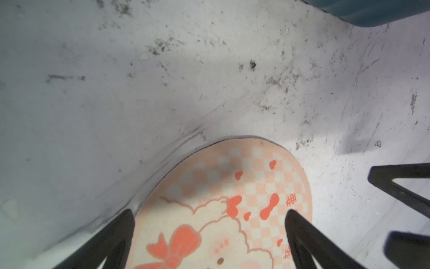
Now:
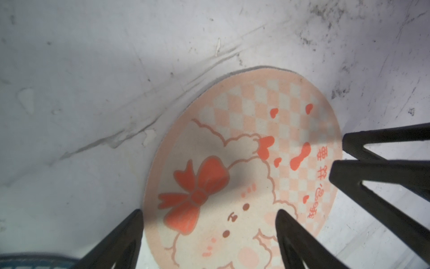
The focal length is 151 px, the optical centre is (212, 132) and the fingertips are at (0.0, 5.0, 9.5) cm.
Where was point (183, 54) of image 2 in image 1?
[150, 143]
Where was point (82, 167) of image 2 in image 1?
[64, 254]
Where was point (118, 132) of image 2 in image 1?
[95, 219]
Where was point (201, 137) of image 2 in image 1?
[170, 211]
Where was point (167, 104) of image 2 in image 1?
[138, 187]
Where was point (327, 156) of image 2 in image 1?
[297, 201]
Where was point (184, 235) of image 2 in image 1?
out of view
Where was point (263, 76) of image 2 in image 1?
[224, 147]
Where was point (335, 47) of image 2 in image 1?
[294, 107]
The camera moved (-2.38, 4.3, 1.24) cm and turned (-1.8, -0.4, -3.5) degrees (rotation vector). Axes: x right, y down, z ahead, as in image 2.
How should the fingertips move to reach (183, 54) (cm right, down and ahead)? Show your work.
In image 1: (150, 143)
Lens distortion: small
Corrected for the turn = (150, 143) rotated by (1.8, 0.4, 3.5) degrees = (151, 134)
Disparity in y = 134 - 54 = 80 px
Pixels from centre = 134 - 132 = 2 px
Depth = (focal length × move down - pixels from centre × move ahead) / disparity = (151 × 4.3 - 2 × 1.24) / 80 = (649.3 - 2.48) / 80 = 646.82 / 80 = 8.1 cm
Right of the camera ≈ -1.6 cm
Down from the camera ≈ -3.9 cm
Offset = (right, down, depth) - fingertips = (-1.6, -3.9, 8.1) - (0.0, 5.0, 9.5) = (-1.6, -8.9, -1.4) cm
Between the fingers? no
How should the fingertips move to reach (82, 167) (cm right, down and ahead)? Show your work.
In image 1: (64, 254)
Lens distortion: small, but non-square pixels can throw off triangulation
Depth ≈ 8.1 cm
Right of the camera ≈ -7.0 cm
Down from the camera ≈ 1.7 cm
Offset = (right, down, depth) - fingertips = (-7.0, 1.7, 8.1) - (0.0, 5.0, 9.5) = (-7.0, -3.3, -1.4) cm
Between the fingers? no
